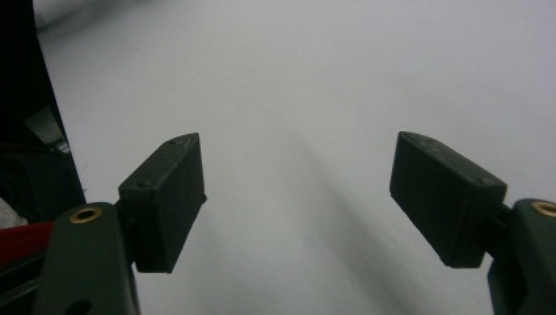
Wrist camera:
The range from the camera to pixel (58, 54) is 11.5 inches.
In this image, the depth of pixel (487, 181) is roughly 2.8 inches.
Of pixel (47, 38) and pixel (317, 75), the one sitting further away is pixel (47, 38).
